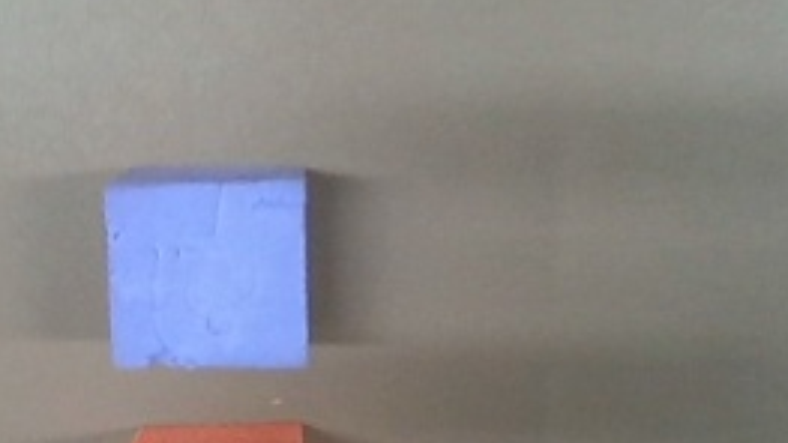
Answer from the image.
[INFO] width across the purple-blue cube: 6.1 cm
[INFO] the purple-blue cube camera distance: 36.0 cm
